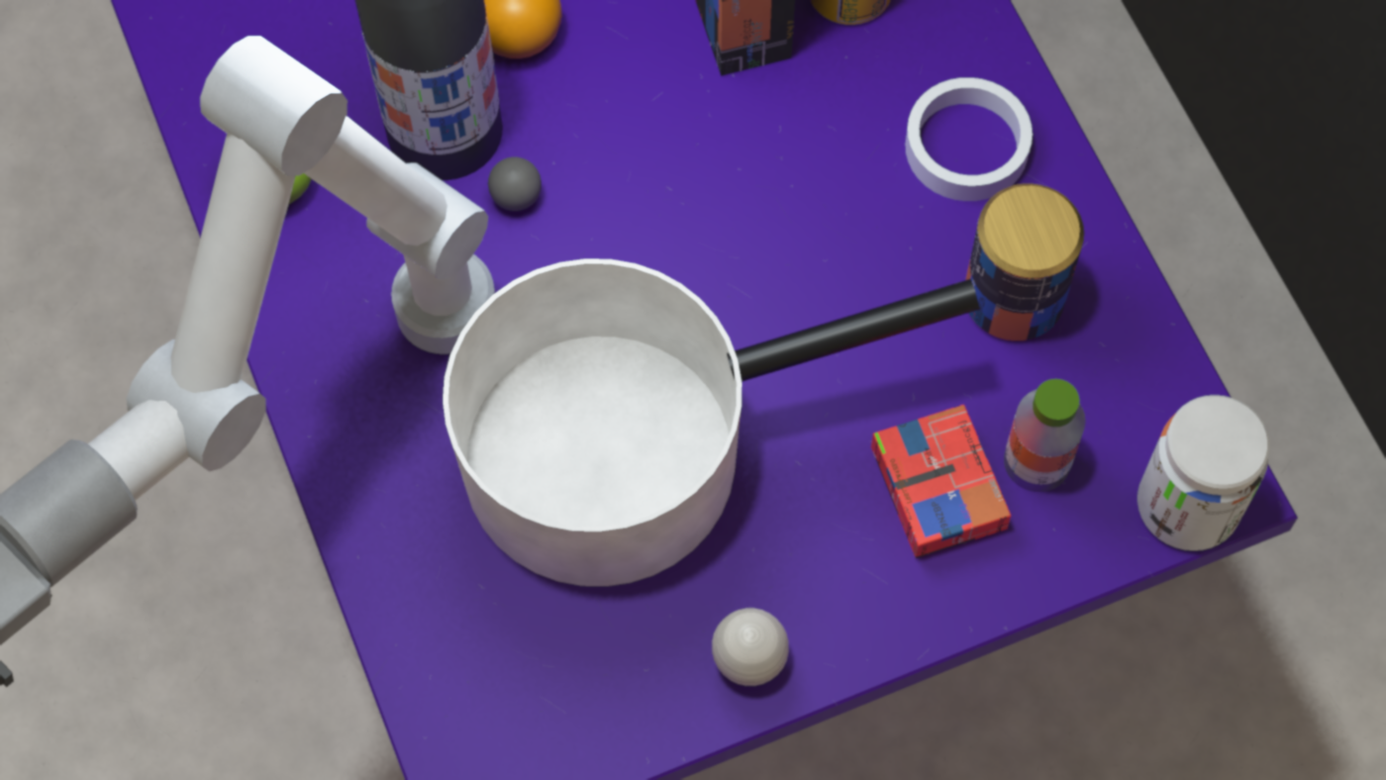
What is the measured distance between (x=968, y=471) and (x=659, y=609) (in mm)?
236

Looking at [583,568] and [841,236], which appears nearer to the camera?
[583,568]

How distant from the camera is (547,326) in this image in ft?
5.785

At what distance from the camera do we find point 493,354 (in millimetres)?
1742

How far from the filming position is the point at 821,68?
1.891 meters

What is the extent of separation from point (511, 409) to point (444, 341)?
0.068 metres

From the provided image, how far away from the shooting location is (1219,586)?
7.733ft

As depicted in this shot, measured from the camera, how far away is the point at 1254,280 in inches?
98.06

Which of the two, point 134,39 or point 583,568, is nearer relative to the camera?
point 583,568

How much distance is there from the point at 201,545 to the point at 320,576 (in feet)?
0.396

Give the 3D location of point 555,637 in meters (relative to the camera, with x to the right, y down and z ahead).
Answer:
(-0.095, 0.171, 1.704)

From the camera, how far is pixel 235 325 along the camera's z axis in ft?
4.724

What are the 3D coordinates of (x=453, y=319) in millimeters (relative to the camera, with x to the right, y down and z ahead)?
(-171, -51, 1766)

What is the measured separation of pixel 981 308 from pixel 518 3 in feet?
1.360

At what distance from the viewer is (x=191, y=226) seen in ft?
8.270

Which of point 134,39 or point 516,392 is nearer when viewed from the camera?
point 516,392

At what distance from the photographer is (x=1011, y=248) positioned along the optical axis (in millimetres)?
1703

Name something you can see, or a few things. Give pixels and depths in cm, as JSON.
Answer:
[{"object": "ball", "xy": [514, 183], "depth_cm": 180.8}, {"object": "pot", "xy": [620, 412], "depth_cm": 177.0}]
